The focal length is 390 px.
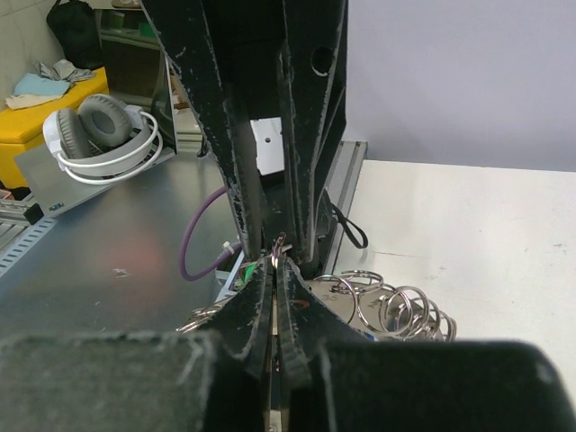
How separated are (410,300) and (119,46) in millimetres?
720

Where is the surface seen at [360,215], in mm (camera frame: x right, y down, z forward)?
(100, -1, 543)

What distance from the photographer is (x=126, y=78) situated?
0.779m

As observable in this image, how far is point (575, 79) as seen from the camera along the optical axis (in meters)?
0.528

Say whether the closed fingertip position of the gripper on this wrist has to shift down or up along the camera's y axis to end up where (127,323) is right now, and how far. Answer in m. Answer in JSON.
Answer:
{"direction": "down", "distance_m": 0.108}

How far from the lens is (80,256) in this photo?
1.815 ft

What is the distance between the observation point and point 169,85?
0.659m

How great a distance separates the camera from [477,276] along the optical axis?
1.451 ft

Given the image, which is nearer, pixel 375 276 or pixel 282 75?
pixel 282 75

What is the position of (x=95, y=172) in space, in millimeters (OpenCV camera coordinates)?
(-317, -72, 630)

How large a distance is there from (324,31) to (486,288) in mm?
391

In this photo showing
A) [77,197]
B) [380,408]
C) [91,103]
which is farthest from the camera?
[91,103]

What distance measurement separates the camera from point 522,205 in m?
0.520

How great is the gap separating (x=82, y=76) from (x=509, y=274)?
8.654ft

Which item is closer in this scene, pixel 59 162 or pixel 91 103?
pixel 59 162

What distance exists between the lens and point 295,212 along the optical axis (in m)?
0.157

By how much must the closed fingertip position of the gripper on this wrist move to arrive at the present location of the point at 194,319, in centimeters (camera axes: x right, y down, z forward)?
(-10.3, 9.9, 29.3)

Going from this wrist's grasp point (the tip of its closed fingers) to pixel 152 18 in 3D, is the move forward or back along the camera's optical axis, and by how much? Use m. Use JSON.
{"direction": "back", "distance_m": 0.025}

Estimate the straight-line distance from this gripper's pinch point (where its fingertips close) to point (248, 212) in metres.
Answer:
0.024

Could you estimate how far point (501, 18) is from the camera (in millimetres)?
508

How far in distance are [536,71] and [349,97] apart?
0.859ft

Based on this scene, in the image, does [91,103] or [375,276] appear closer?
[375,276]

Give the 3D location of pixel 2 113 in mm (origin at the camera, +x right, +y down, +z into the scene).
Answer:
(-1578, -564, 2094)

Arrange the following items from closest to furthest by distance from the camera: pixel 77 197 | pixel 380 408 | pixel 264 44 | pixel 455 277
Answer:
pixel 380 408 < pixel 264 44 < pixel 455 277 < pixel 77 197

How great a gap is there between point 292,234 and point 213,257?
37.3 centimetres

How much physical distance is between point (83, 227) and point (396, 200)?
48.3 cm

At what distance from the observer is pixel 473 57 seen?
54.8cm
